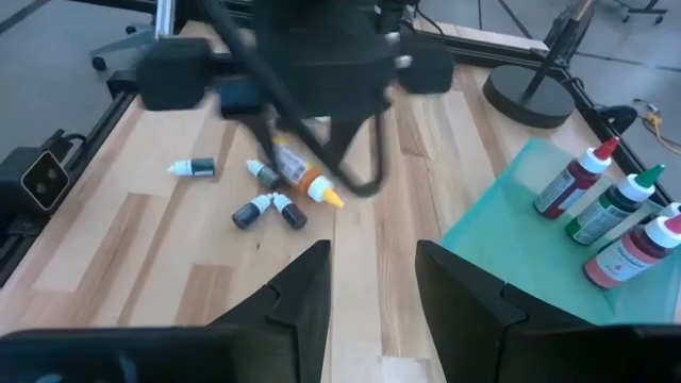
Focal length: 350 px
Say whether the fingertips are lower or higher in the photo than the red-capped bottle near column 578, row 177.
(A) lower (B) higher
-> A
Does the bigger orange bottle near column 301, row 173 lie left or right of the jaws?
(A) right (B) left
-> B
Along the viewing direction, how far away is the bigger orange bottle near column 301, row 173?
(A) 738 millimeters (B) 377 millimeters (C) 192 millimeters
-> B
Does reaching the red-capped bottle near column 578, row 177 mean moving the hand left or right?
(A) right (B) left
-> A
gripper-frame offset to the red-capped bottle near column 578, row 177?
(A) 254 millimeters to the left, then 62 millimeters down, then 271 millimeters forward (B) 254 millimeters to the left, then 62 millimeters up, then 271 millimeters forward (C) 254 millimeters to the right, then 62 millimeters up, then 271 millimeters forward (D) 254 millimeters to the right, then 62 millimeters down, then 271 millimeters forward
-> D
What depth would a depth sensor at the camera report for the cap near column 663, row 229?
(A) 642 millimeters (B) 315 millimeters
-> B
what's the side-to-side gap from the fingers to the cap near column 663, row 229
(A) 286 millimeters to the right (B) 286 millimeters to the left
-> A
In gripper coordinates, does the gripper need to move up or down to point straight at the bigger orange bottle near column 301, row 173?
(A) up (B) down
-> B
